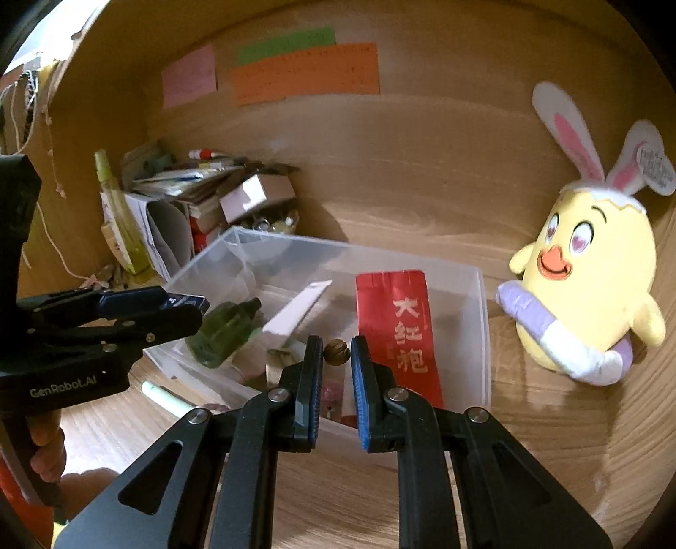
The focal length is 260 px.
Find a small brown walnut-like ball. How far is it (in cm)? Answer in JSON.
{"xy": [337, 351], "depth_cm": 12.9}
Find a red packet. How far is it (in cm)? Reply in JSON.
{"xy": [397, 330], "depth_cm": 18.0}
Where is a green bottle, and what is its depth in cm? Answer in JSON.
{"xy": [222, 332], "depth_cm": 21.0}
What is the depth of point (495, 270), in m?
0.29
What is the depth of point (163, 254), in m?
0.29
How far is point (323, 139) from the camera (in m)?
0.29
